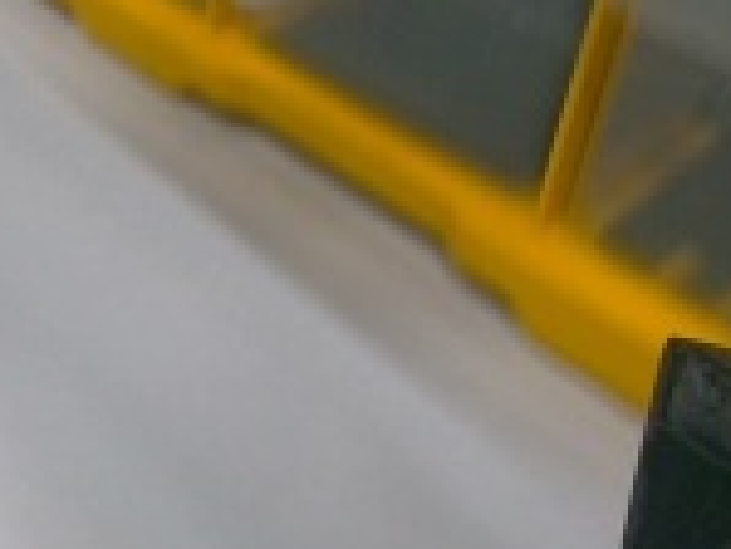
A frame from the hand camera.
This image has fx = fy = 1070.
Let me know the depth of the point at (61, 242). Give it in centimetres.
approx. 29.4 centimetres
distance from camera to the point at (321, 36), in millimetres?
approx. 299 millimetres
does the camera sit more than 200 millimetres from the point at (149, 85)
yes
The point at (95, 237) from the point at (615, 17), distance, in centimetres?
approx. 14.5 centimetres
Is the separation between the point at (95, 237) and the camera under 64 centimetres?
yes
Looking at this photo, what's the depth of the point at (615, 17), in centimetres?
approx. 23.2 centimetres
